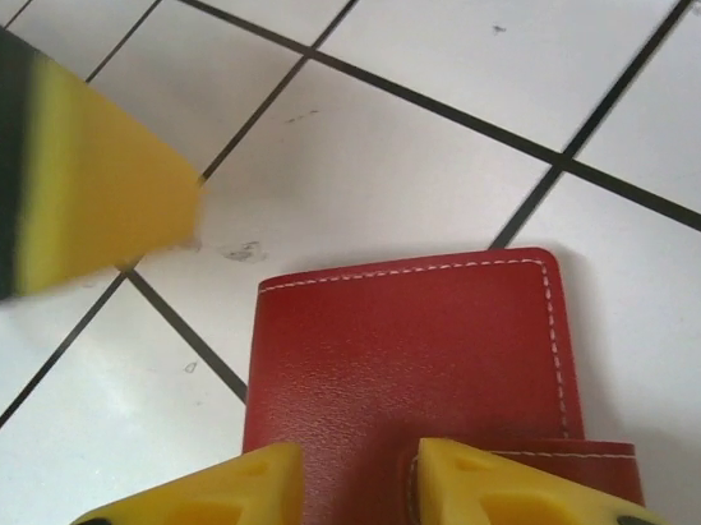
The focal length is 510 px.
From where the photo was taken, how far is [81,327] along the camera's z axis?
17.1 centimetres

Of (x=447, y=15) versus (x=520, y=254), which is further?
(x=447, y=15)

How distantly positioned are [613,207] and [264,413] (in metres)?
0.097

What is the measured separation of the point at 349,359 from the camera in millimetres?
114

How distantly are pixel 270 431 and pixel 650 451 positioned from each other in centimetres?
8.1

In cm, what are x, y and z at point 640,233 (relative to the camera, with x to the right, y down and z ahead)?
(6.8, -0.7, 11.8)

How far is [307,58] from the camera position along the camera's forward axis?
0.182 meters

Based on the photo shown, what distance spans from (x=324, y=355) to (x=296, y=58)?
118 millimetres

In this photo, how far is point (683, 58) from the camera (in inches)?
5.15

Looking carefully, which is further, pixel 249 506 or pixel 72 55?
pixel 72 55

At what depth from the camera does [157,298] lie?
0.164 m

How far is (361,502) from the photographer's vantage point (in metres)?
0.100

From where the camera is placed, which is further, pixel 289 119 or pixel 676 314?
pixel 289 119

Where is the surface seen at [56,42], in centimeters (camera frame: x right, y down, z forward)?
(-14.7, -11.0, 25.4)

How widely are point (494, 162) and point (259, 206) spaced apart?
73 millimetres

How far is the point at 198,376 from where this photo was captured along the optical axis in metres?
0.146

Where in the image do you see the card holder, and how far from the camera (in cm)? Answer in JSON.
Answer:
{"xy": [415, 353], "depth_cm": 10.9}

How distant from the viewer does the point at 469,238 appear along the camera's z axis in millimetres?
133
